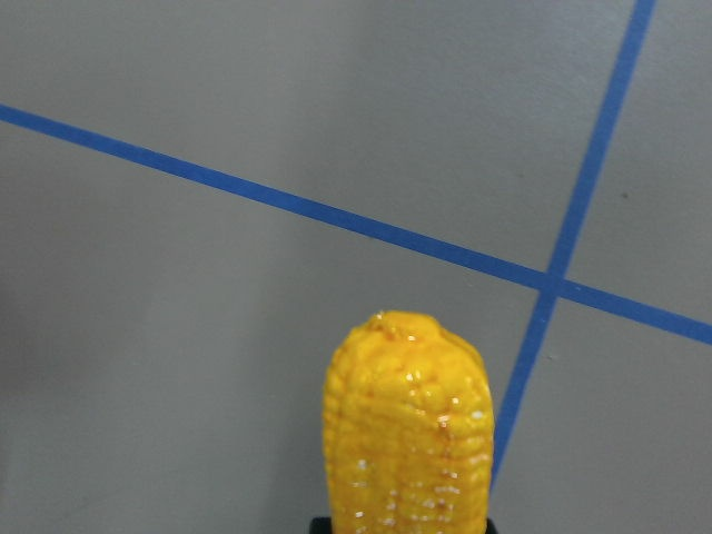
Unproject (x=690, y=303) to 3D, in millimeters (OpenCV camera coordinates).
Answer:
(176, 20, 269)

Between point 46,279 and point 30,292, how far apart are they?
14 mm

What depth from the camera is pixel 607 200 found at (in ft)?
0.90

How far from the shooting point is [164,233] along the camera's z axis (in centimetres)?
31.6

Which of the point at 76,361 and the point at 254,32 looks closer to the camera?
the point at 254,32

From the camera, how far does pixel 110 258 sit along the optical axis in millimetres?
323

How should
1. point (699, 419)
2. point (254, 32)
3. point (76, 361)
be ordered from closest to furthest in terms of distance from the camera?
1. point (699, 419)
2. point (254, 32)
3. point (76, 361)

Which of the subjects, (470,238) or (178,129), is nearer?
(470,238)

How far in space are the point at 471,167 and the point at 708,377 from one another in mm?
167

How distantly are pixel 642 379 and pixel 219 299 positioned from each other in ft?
0.80

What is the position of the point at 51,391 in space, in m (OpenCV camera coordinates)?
(-0.198, 0.082, 0.334)

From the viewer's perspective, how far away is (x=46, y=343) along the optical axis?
333 millimetres

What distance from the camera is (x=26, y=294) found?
33.4 cm

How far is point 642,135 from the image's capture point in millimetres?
270

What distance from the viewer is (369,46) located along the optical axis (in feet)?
0.96

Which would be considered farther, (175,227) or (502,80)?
(175,227)

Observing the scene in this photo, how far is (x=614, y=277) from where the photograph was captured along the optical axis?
10.82 inches

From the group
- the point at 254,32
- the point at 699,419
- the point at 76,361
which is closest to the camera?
the point at 699,419

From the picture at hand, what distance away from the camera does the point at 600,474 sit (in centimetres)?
28.0

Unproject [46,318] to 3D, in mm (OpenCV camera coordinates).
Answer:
(-201, 35, 332)

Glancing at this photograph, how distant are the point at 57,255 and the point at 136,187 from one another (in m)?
0.07

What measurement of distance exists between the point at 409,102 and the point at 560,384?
0.18m

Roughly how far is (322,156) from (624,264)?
6.95 inches
